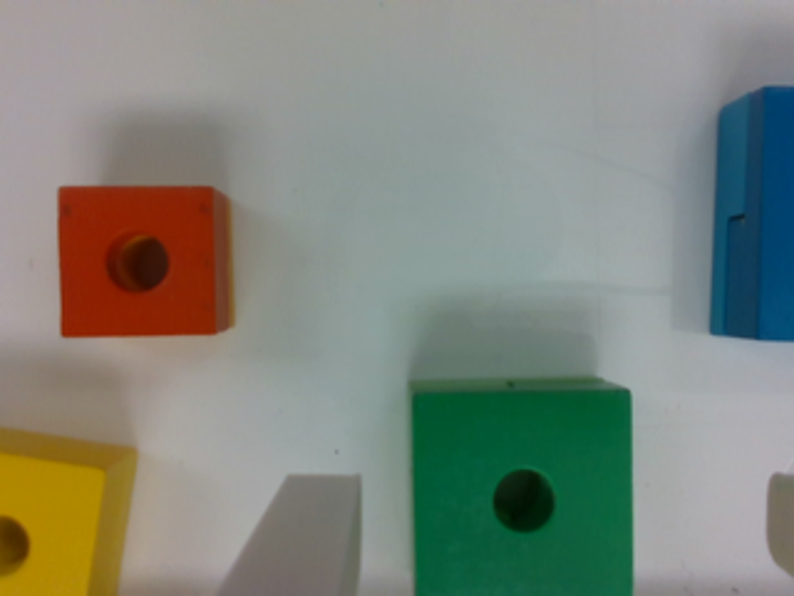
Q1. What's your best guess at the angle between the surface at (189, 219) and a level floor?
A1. 2 deg.

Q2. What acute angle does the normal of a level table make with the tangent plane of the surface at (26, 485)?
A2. 90 deg.

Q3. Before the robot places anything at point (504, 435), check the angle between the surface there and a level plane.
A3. 4 deg.

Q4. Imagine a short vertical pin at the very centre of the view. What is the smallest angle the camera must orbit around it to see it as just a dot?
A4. 3 deg.

